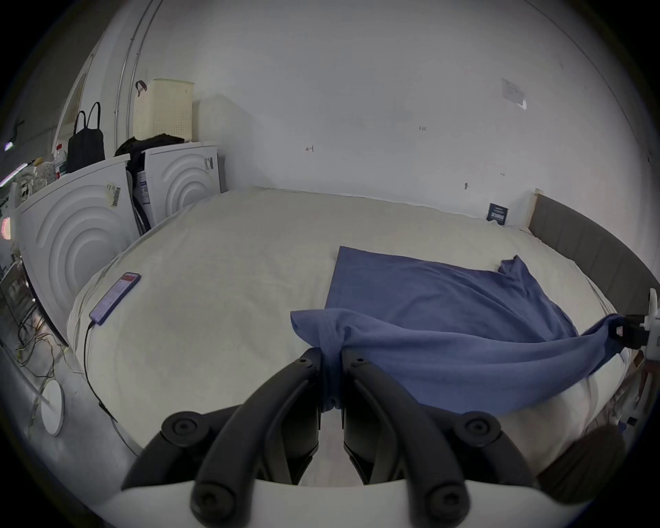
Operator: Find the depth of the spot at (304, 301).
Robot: 0.310 metres
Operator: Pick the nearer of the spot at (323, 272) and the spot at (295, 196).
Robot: the spot at (323, 272)
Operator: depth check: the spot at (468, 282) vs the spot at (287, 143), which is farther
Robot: the spot at (287, 143)
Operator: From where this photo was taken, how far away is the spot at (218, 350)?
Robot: 0.220 metres
